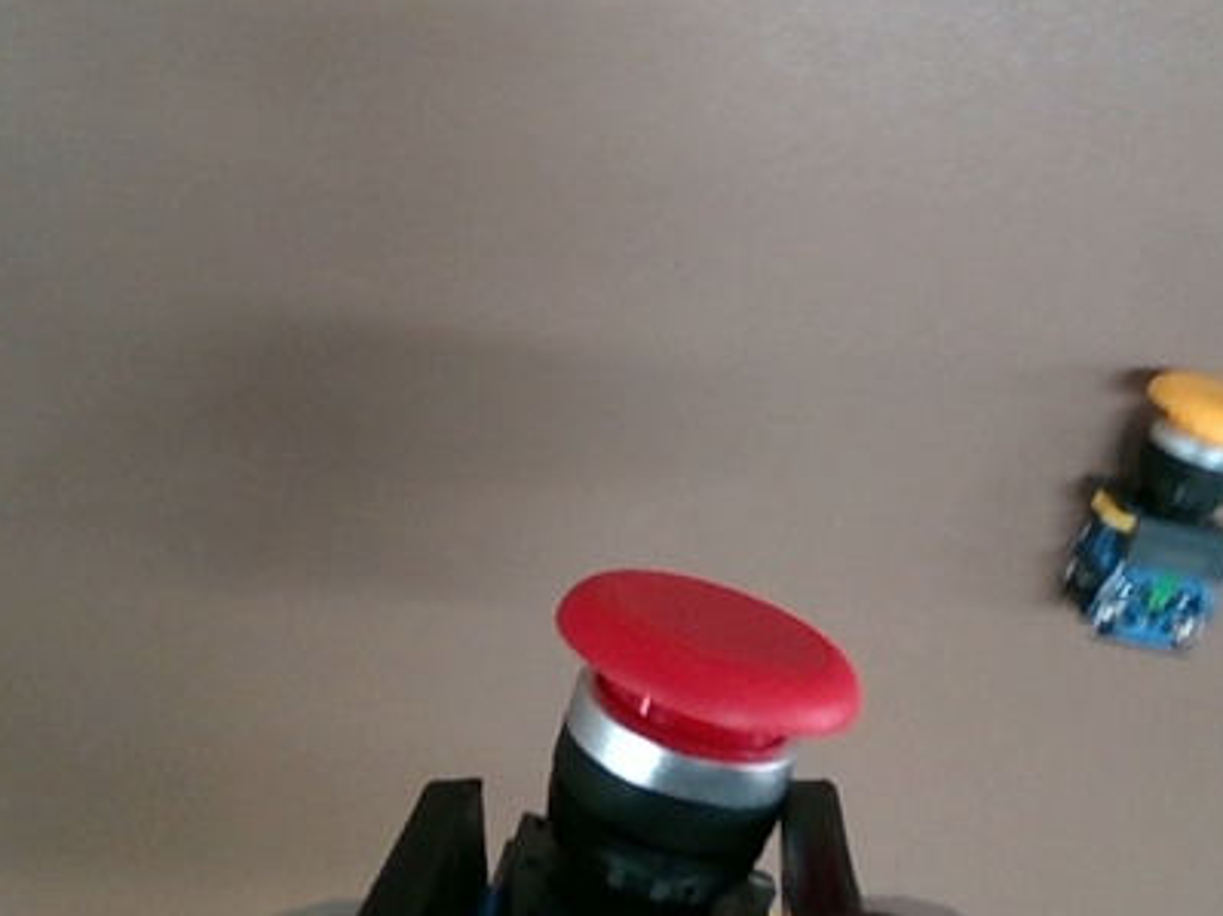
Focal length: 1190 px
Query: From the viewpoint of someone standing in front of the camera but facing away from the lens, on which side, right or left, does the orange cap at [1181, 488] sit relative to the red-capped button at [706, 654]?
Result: right
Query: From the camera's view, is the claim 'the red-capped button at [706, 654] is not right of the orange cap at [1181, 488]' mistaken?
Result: no
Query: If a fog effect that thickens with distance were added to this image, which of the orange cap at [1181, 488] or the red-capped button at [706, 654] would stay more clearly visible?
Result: the red-capped button
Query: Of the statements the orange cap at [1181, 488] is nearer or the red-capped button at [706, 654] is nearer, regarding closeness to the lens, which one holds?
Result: the red-capped button is nearer
